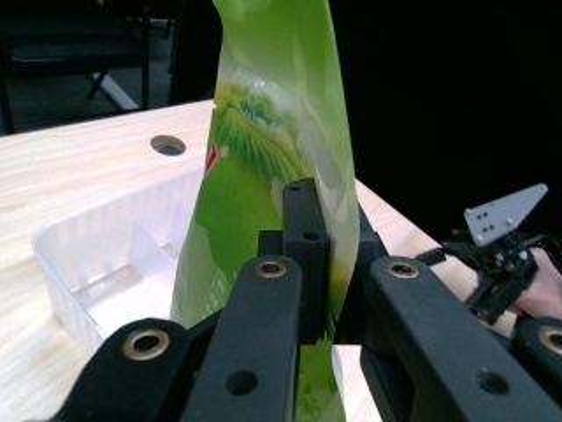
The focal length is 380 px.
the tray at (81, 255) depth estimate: 33.1 cm
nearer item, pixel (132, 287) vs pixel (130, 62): pixel (132, 287)
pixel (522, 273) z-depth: 40.2 cm
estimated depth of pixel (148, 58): 118.0 cm
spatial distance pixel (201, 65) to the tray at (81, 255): 116.5 cm
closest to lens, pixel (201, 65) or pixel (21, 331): pixel (21, 331)
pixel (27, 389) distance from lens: 28.5 cm
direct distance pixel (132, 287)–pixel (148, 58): 101.1 cm
